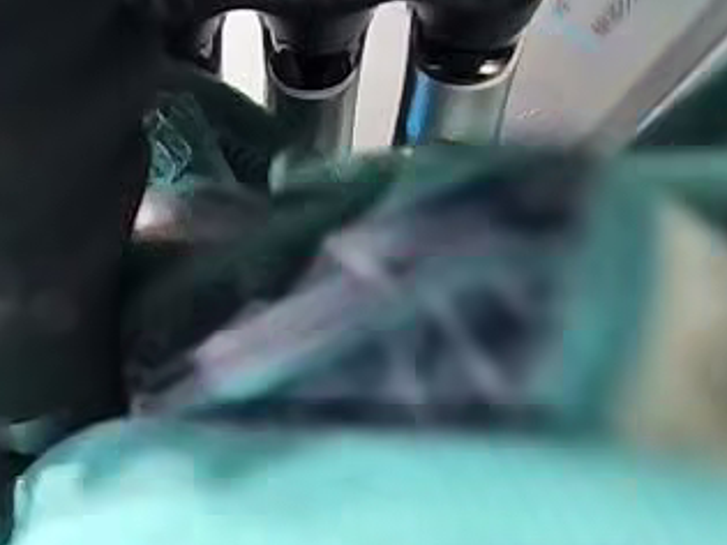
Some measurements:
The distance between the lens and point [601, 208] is 0.090 meters.
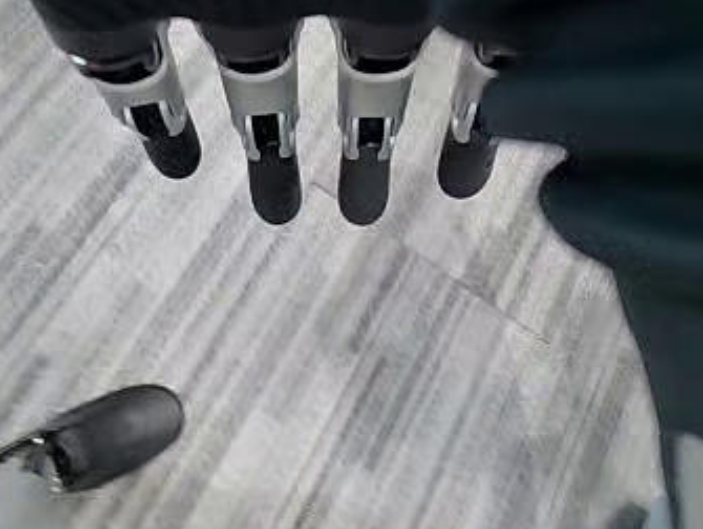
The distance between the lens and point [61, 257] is 0.496 meters.
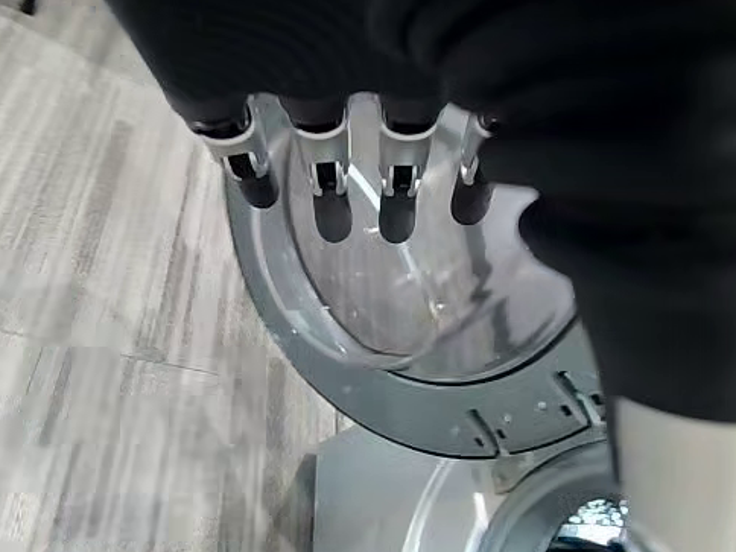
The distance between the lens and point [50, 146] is 0.658 meters.
